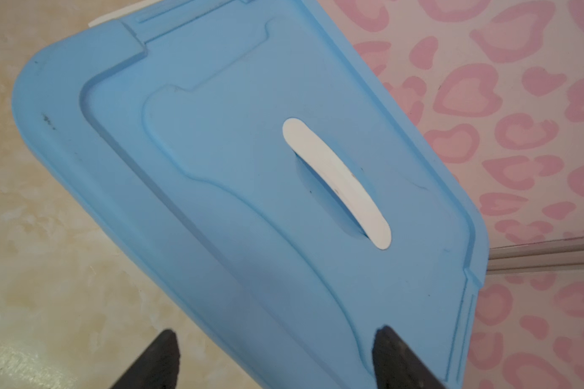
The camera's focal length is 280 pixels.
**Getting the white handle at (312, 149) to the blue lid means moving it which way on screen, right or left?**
left

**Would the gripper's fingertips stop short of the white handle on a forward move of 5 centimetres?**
yes

